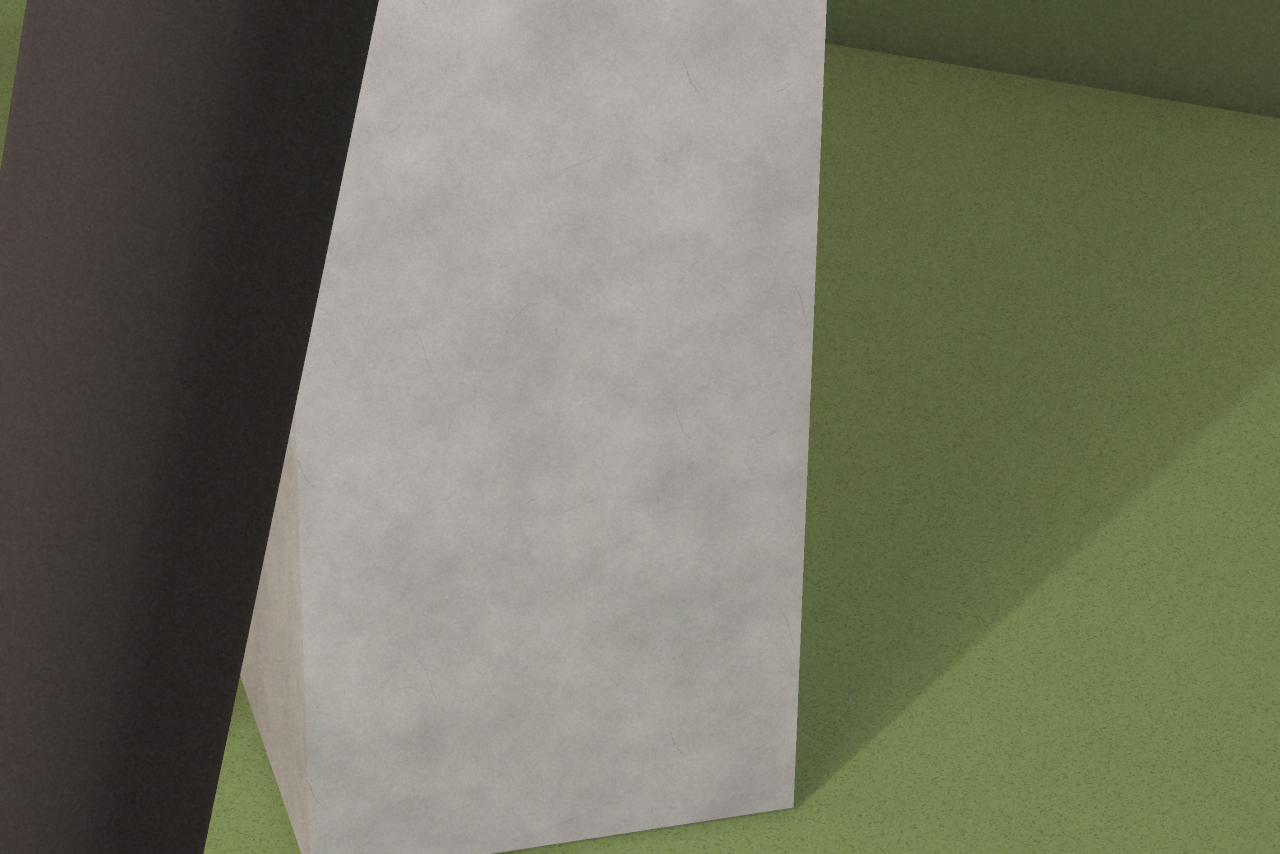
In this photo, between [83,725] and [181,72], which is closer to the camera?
[181,72]

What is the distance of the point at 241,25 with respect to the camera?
0.649 meters

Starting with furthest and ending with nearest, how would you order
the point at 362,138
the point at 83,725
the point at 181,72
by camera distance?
1. the point at 362,138
2. the point at 83,725
3. the point at 181,72

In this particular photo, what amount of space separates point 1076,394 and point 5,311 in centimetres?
239.4

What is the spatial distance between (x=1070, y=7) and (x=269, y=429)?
283.5 cm

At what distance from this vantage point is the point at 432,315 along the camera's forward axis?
2.318 metres

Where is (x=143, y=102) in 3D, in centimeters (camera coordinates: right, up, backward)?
(-8.1, 5.3, -65.6)

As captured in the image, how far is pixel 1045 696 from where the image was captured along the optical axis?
2691mm

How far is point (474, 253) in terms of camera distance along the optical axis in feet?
7.565

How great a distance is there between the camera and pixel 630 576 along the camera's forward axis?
244.7 cm

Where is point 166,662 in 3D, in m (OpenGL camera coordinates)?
(-0.085, -0.042, -0.720)

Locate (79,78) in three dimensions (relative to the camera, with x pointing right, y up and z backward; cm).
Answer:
(-9.2, 5.7, -66.0)

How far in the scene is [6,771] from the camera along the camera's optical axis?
73.0 centimetres

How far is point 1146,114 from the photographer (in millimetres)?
3467

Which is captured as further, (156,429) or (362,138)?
(362,138)

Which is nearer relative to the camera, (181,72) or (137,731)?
(181,72)

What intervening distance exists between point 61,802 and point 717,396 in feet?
5.502

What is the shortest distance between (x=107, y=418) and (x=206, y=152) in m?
0.055

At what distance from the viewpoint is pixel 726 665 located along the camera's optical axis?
250.0 cm

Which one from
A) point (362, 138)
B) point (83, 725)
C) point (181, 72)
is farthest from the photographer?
point (362, 138)

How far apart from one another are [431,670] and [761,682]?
21.6 cm

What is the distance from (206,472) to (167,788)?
0.072 meters

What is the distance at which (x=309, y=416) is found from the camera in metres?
2.330
